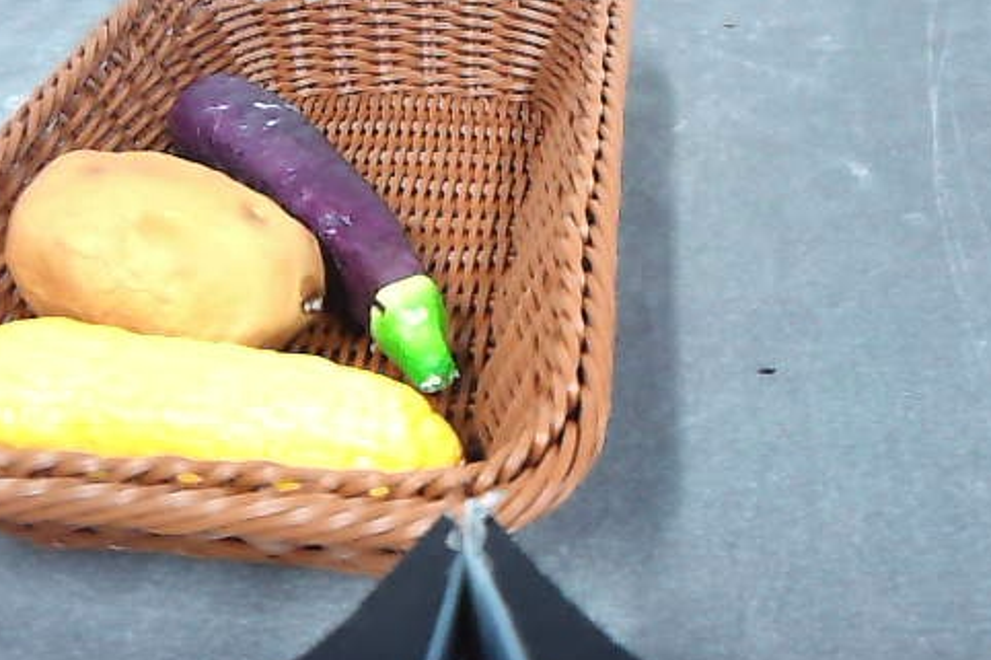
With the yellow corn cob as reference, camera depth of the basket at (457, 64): farther.
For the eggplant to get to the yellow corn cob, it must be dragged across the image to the left.
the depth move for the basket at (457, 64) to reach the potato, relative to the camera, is closer
